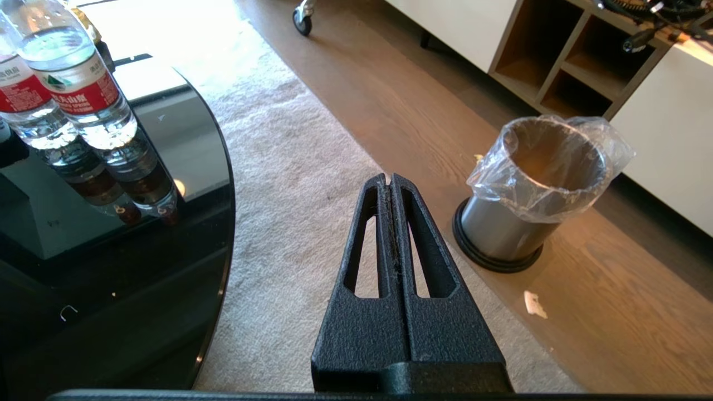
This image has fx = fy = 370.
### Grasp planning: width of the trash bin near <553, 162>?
around 19 centimeters

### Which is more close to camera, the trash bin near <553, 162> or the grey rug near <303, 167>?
the trash bin

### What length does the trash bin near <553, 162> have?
around 41 centimeters

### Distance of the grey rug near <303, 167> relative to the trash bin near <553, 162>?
around 63 centimeters

